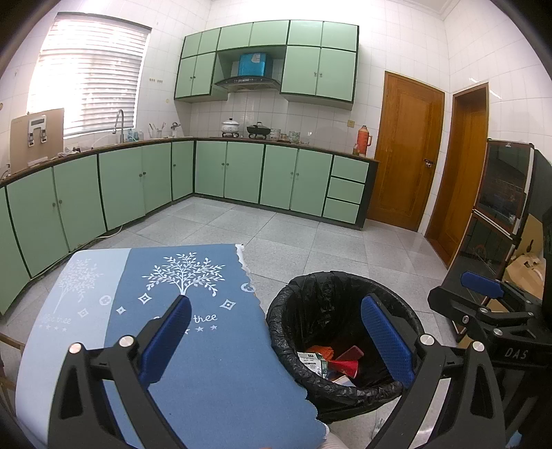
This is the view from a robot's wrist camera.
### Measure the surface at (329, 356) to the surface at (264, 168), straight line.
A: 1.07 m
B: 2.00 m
B

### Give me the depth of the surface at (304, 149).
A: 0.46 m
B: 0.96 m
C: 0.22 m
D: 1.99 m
D

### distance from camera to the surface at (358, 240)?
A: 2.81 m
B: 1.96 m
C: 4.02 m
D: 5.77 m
B

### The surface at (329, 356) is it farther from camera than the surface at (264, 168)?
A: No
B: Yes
A

